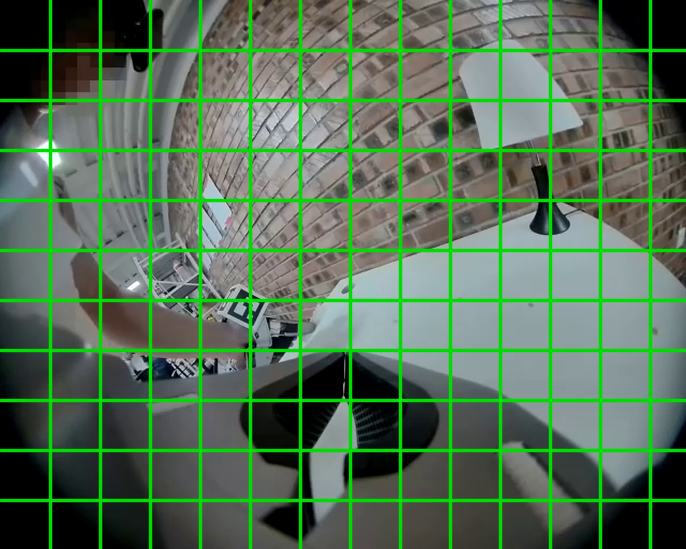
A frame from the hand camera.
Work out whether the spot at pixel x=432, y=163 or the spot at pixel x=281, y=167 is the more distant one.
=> the spot at pixel x=281, y=167
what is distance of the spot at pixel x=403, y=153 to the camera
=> about 14.1in
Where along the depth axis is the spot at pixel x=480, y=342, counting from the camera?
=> about 6.6in
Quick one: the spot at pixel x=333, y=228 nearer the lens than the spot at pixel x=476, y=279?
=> no
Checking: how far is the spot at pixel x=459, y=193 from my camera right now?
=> about 13.8in
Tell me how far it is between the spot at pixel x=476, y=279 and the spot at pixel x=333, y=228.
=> about 18.4in
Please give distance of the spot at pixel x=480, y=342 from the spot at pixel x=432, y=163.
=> about 16.4in
